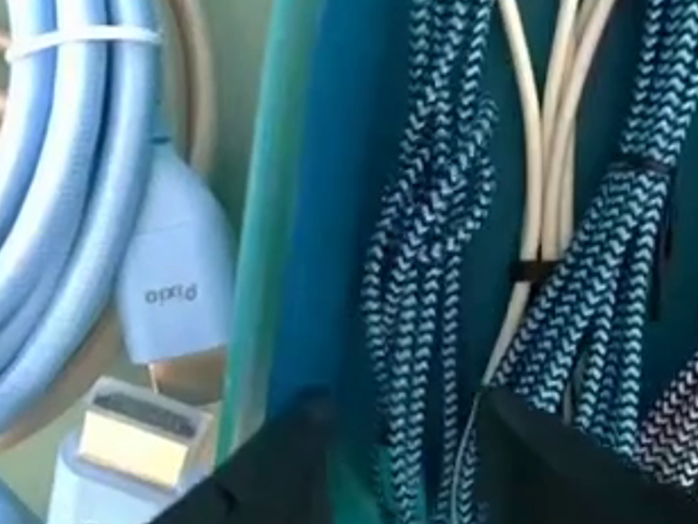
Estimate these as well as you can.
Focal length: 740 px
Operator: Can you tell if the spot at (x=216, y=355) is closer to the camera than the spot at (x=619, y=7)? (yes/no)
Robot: Yes.
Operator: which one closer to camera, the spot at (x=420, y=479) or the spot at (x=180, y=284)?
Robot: The spot at (x=180, y=284).
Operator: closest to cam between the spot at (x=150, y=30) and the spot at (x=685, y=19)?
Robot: The spot at (x=150, y=30).
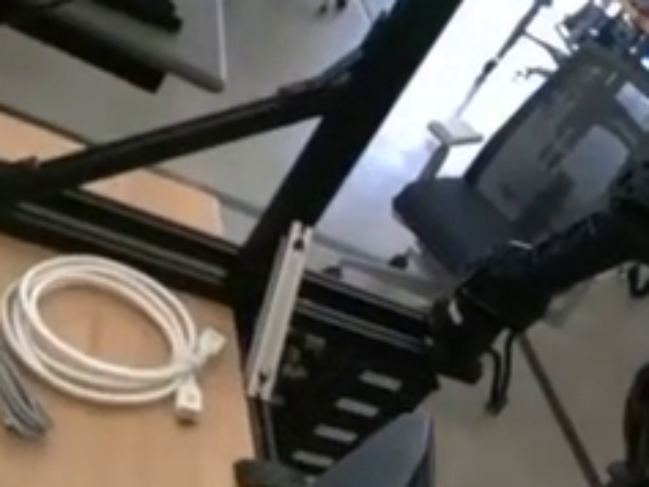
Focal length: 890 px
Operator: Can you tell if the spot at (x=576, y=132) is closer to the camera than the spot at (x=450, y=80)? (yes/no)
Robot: Yes.
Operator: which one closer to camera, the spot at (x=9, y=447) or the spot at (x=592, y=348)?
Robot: The spot at (x=9, y=447).
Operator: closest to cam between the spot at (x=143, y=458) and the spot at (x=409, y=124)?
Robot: The spot at (x=143, y=458).
